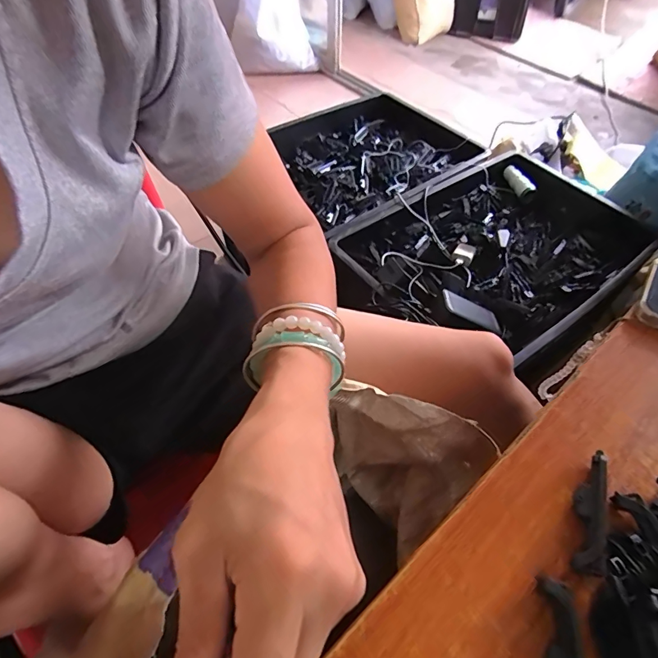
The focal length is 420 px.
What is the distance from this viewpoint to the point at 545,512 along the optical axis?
247 millimetres

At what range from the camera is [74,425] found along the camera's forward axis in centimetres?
33.2

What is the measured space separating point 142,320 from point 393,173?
0.82 m

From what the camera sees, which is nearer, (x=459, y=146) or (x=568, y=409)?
(x=568, y=409)

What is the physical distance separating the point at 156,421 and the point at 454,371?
296mm

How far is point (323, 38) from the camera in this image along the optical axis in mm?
2050

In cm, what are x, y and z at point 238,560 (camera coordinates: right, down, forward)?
(-2.9, 7.5, 14.1)

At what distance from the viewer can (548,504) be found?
0.818 ft

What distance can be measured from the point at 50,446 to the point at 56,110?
0.670 feet

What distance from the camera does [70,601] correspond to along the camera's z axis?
31.2 cm

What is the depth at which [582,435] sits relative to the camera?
27.5 centimetres

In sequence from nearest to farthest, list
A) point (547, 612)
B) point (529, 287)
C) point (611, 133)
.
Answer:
point (547, 612), point (529, 287), point (611, 133)

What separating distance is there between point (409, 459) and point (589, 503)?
14.3 centimetres

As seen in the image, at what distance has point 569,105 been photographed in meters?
1.91

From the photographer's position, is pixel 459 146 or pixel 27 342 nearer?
pixel 27 342

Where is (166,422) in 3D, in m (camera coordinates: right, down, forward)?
(-0.150, 0.087, 0.410)

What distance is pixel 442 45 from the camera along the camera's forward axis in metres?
2.32

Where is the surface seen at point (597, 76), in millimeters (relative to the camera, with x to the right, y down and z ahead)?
(1431, -1344, 2141)

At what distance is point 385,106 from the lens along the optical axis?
3.899 feet

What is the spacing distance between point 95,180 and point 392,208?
744mm

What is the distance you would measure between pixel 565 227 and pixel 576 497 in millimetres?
886

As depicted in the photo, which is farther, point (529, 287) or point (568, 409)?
point (529, 287)

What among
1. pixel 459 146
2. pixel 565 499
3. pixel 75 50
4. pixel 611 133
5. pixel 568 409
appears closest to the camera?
pixel 75 50
